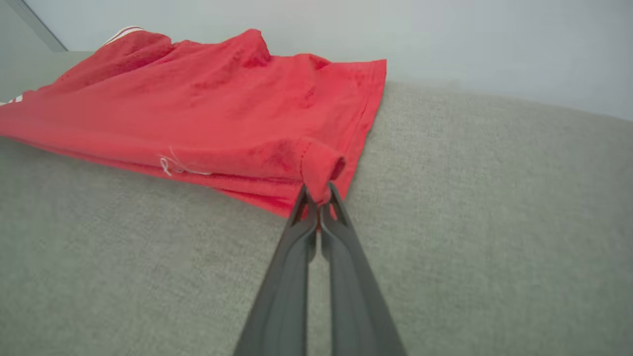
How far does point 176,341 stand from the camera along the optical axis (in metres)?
0.14

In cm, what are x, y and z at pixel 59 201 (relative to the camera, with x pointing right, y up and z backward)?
(-22.2, -2.4, -20.1)

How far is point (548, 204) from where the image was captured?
186 millimetres

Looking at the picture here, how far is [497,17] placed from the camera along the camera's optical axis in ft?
1.08

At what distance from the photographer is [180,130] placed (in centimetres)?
23.8

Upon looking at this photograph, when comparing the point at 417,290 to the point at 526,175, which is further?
the point at 526,175

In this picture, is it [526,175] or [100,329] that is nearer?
[100,329]

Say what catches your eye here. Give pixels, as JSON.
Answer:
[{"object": "narrow grey strip", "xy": [39, 26]}]

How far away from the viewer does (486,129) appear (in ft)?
0.79

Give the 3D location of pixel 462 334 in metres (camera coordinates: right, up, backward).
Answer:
(0.087, -0.094, -0.138)

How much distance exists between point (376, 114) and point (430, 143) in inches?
2.50

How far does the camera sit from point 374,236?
17.4 cm

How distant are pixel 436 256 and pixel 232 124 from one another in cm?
22.1

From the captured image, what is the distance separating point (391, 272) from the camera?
0.16m

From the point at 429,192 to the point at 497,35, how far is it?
0.32 m

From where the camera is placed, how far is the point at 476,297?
0.15 metres

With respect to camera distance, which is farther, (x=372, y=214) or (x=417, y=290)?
(x=372, y=214)

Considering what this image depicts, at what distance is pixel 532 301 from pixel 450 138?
0.474 feet
